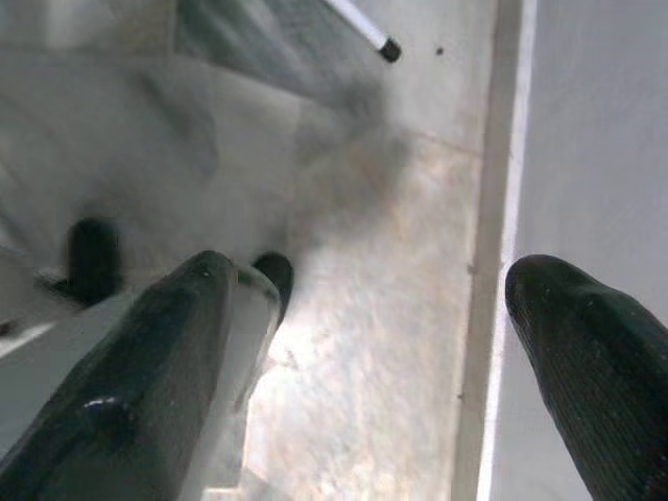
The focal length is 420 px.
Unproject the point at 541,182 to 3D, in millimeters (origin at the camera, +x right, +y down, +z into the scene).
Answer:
(270, -83, 555)

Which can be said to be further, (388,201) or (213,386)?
(388,201)

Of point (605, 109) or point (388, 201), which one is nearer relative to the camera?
point (605, 109)

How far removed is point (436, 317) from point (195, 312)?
623 millimetres

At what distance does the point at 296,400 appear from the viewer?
0.635 m

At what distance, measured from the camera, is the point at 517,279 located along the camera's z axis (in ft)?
0.325

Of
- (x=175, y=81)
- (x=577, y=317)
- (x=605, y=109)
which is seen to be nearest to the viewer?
(x=577, y=317)

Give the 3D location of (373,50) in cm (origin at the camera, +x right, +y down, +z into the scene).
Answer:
(5.9, -29.8, 65.1)

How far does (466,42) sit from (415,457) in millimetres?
652

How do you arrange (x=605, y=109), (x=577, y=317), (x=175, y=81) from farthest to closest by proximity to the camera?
(x=175, y=81) > (x=605, y=109) > (x=577, y=317)

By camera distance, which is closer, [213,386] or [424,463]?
[213,386]

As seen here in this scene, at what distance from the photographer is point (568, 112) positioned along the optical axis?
512 millimetres

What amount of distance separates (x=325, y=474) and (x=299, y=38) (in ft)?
2.153

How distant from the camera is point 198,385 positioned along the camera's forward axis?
0.076 m

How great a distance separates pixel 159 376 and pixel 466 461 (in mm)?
691

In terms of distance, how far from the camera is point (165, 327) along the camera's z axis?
67 mm

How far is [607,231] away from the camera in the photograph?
0.440 meters

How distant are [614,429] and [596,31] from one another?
54.8 centimetres

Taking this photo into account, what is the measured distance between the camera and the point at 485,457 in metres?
0.601

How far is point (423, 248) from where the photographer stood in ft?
2.162

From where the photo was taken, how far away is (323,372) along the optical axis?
64.0cm

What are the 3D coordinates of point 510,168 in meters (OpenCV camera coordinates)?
(0.248, -0.108, 0.597)

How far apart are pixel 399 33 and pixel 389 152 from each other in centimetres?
18.5
